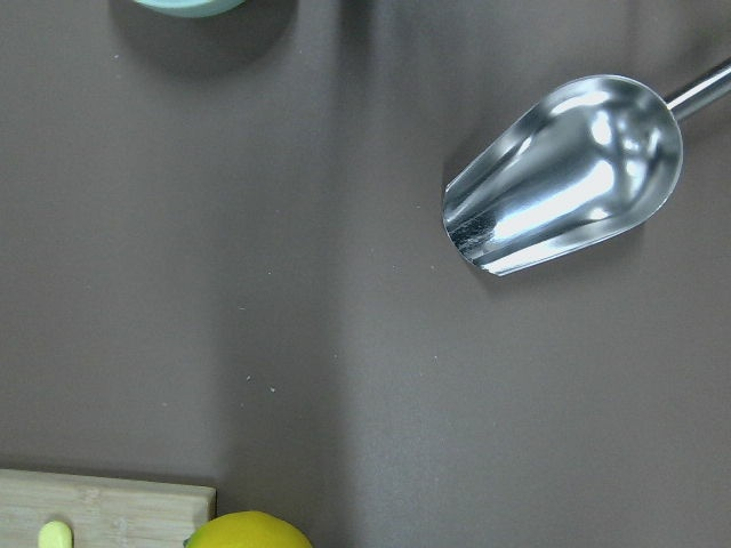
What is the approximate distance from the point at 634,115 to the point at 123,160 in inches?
13.60

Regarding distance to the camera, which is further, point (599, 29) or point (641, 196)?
point (599, 29)

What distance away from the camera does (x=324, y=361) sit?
378 mm

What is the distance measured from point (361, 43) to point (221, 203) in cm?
15.0

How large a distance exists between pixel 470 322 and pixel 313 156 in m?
0.161

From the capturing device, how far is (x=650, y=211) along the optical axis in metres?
0.329

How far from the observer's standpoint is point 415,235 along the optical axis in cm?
37.2

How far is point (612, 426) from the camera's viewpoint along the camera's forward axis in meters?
0.370

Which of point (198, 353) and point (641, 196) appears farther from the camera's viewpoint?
point (198, 353)

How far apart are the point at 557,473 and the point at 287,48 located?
0.356 metres

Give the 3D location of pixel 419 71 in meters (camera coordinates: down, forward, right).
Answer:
(-0.140, 0.368, 0.037)

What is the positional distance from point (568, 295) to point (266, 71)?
26.4 centimetres

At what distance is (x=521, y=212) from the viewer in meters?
0.345

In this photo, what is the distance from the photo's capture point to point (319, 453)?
381 mm

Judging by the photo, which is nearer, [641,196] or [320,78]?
[641,196]

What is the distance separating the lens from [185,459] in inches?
15.17

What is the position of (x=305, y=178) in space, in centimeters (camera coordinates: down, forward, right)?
(-6.6, 37.4, -4.4)

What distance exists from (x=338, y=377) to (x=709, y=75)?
0.306 m

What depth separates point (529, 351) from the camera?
0.371 m

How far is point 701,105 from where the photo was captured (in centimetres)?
32.6

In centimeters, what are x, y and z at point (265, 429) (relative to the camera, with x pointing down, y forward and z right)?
(11.4, 38.2, -7.3)
